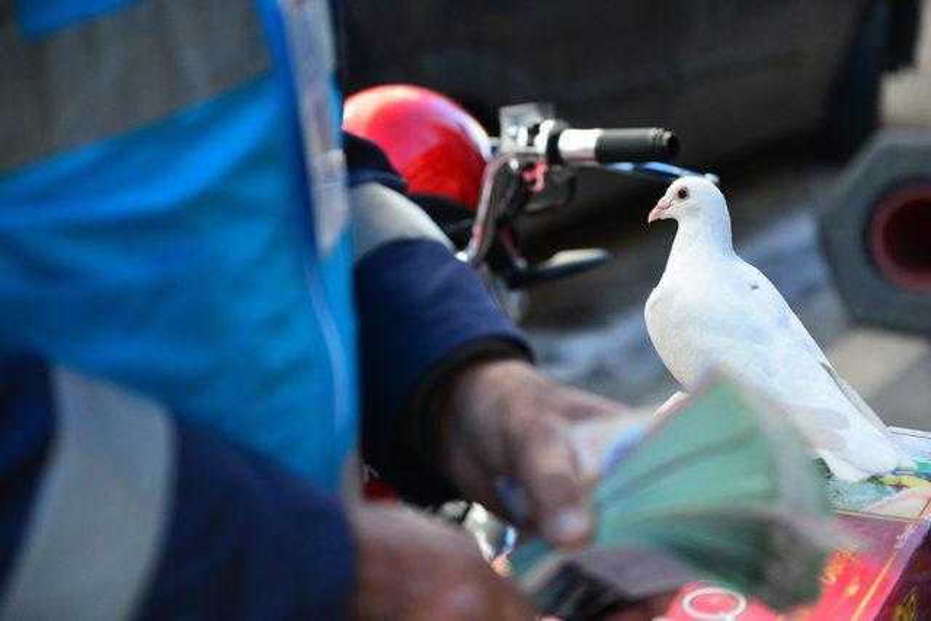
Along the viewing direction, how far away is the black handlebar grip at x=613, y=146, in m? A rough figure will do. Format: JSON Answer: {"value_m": 1.8}
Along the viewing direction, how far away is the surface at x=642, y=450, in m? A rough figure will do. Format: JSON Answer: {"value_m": 1.2}
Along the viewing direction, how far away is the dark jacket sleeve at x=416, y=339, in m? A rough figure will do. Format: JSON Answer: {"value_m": 1.4}
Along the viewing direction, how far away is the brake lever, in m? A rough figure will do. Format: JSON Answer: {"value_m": 1.7}
